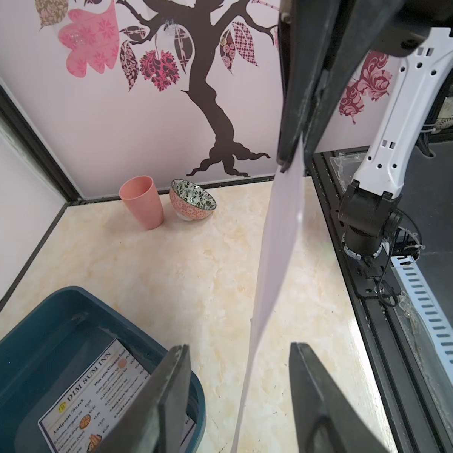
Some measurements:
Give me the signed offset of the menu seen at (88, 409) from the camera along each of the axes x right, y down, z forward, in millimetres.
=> [-223, 270, 383]
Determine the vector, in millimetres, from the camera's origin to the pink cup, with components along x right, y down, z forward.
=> [-235, -56, 617]
